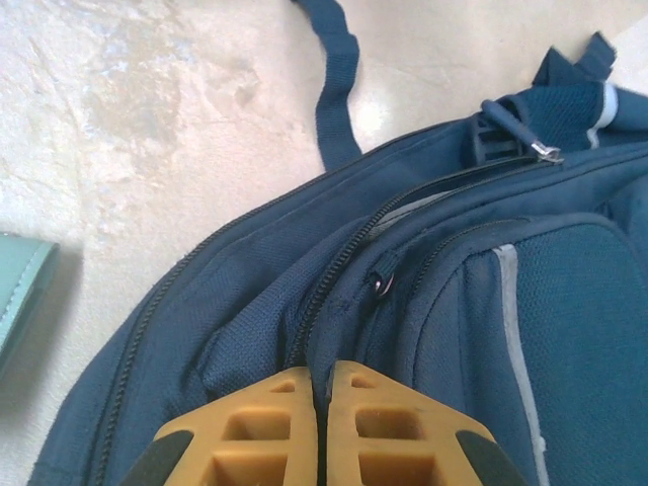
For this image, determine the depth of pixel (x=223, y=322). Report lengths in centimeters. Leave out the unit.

11.8

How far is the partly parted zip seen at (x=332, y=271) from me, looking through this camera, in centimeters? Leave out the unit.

11.2

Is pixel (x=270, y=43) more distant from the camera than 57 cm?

No.

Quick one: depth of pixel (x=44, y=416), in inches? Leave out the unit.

5.8

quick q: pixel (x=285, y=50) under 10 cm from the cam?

No.

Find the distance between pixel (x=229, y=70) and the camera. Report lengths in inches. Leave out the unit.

8.4

